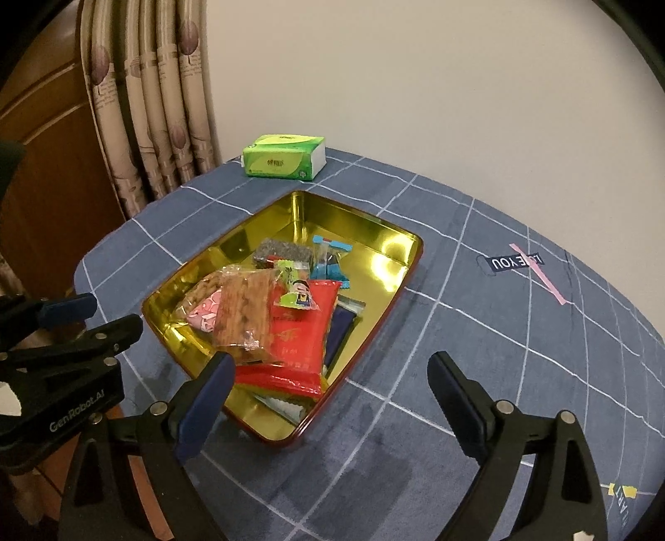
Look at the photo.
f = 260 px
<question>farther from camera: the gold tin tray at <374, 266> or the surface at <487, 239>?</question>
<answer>The surface at <487, 239>.</answer>
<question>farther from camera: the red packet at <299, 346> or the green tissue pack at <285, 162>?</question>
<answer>The green tissue pack.</answer>
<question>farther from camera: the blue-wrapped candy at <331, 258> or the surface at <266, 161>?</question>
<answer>The surface at <266, 161>.</answer>
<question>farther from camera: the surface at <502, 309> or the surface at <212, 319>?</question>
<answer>The surface at <502, 309>.</answer>
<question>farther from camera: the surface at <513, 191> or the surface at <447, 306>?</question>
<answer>The surface at <513, 191>.</answer>
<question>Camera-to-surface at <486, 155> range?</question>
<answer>Approx. 14.5 in.</answer>
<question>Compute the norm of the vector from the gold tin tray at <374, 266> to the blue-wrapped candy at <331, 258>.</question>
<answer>Approx. 2.2 in.</answer>
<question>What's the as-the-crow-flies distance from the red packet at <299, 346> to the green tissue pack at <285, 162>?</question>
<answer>Approx. 13.8 in.</answer>
